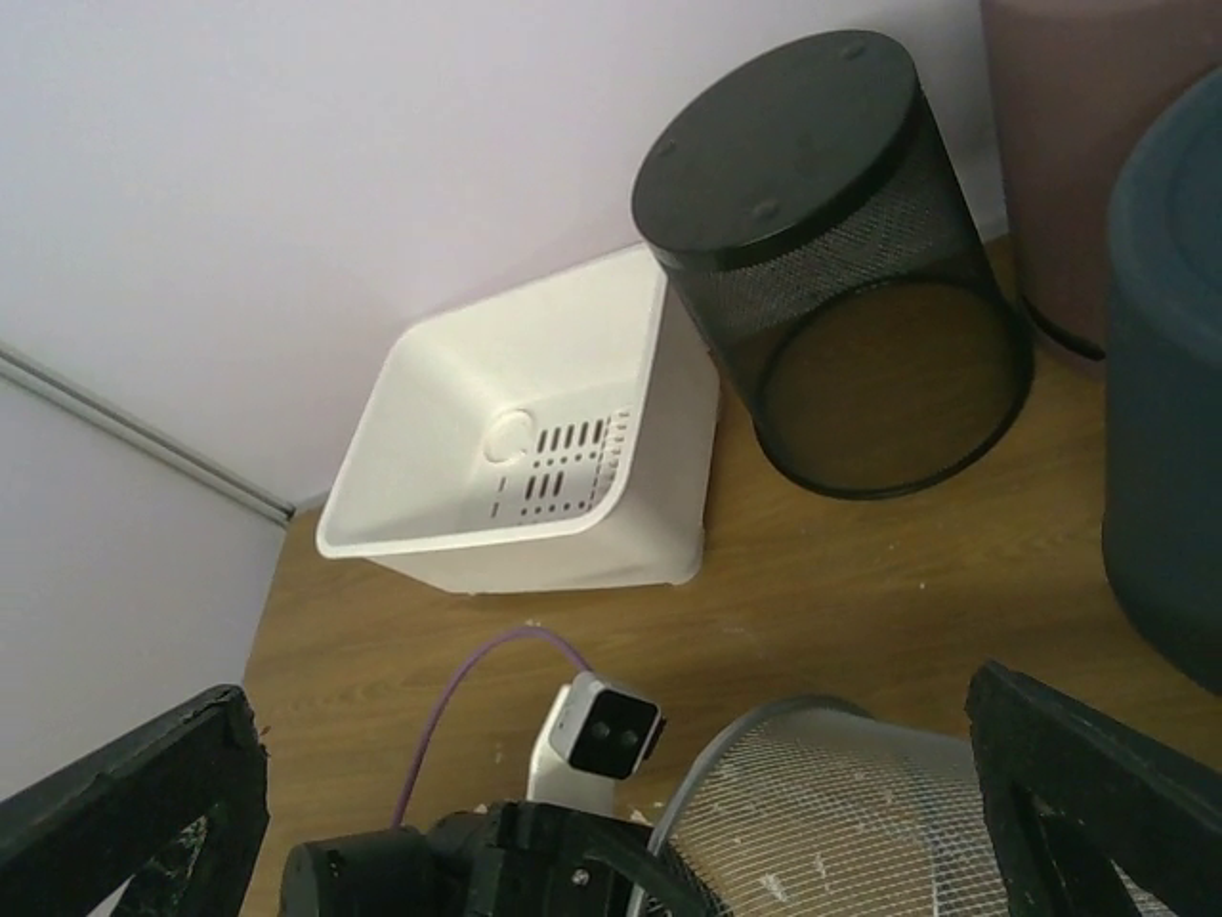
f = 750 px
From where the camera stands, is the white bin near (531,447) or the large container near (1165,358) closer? the large container
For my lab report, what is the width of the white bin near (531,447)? around 35.3 centimeters
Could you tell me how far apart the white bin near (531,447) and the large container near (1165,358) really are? around 62.6 centimeters
